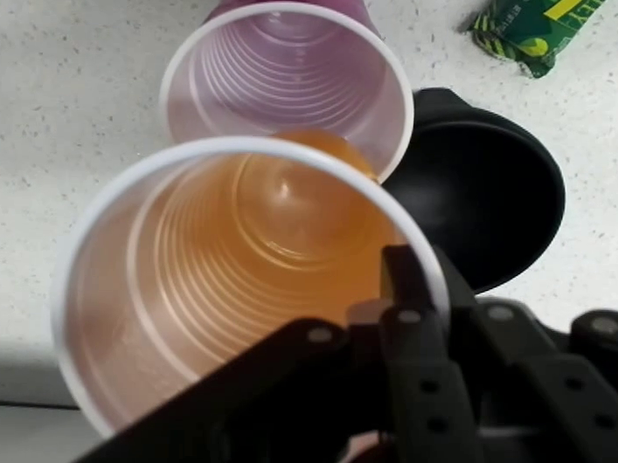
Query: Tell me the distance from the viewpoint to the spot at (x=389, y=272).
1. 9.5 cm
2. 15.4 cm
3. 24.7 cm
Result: 2. 15.4 cm
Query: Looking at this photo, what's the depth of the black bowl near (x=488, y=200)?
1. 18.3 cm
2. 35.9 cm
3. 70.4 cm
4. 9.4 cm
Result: 2. 35.9 cm
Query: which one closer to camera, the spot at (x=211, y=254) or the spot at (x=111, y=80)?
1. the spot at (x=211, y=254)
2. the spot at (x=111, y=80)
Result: 1. the spot at (x=211, y=254)
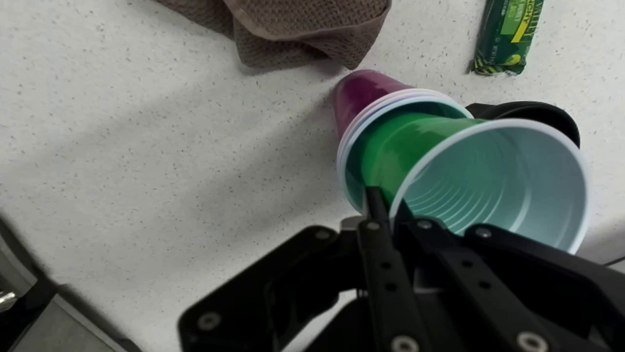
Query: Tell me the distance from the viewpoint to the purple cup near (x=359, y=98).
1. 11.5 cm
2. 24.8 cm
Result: 2. 24.8 cm
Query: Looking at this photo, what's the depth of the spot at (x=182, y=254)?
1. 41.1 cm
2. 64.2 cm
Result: 1. 41.1 cm
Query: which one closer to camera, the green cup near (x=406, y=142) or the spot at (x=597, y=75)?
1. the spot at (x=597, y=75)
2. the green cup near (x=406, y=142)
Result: 2. the green cup near (x=406, y=142)
